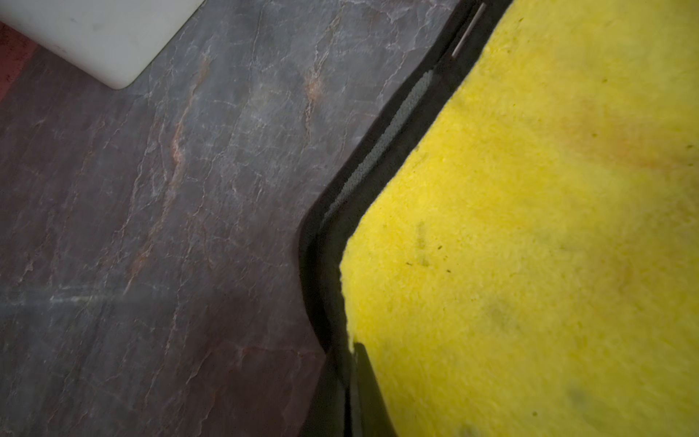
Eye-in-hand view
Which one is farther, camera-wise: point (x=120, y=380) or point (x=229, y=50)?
point (x=229, y=50)
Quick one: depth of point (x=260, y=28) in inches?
7.2
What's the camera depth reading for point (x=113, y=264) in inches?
7.0
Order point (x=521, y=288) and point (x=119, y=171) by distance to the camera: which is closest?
point (x=521, y=288)
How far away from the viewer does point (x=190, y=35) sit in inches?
8.0
